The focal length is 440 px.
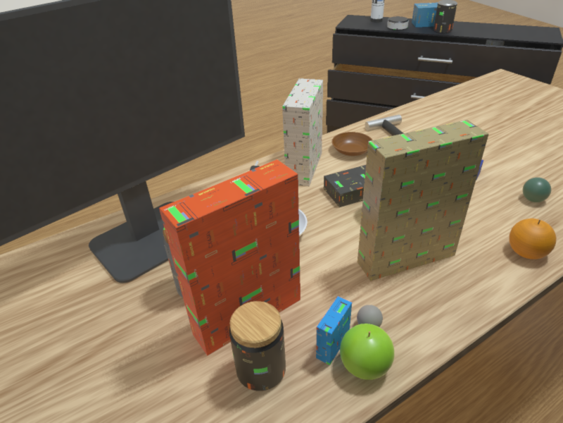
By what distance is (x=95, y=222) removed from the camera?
1.017 metres

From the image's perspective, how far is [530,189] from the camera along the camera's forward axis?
98.3 cm

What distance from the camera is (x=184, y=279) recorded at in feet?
2.100

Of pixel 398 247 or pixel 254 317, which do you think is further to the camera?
pixel 398 247

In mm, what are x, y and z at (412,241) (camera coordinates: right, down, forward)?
(240, 55, 814)

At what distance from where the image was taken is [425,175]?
2.379 ft

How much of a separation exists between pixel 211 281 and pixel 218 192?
0.133 meters

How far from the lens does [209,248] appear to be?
0.609 metres

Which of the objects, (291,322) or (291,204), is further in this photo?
(291,322)

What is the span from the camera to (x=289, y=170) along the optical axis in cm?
64.9

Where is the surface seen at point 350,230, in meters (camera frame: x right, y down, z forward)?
(0.150, 0.040, 0.960)

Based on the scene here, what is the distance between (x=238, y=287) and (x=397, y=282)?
32.2 centimetres

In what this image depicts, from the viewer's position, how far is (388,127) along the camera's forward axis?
4.176ft

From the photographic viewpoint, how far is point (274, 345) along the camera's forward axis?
616mm

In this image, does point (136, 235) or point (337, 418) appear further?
point (136, 235)

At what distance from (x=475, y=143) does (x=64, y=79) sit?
663mm

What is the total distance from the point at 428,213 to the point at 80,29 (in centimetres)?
64.3
